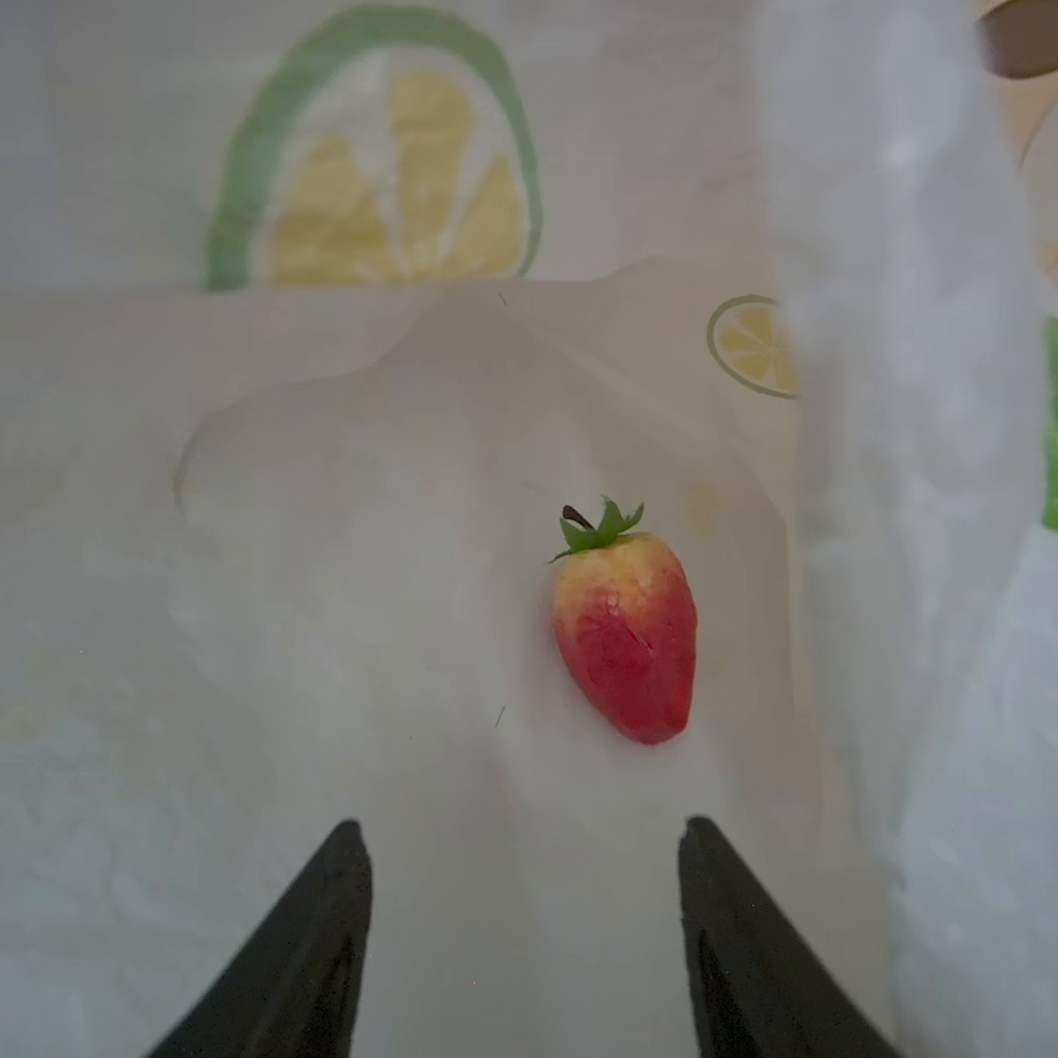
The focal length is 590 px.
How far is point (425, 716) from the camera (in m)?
0.206
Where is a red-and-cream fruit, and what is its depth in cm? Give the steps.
Location: (626, 619)
Edge pixels: (553, 618), (695, 624)
Apparent size = √((695 - 553)² + (624 - 618)²) = 142 px
Real size ≈ 5.4 cm
Distance = focal length · real size / apparent size = 590 · 5.4 / 142 = 22.4 cm
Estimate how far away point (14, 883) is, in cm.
14.6
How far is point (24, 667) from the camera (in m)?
0.167
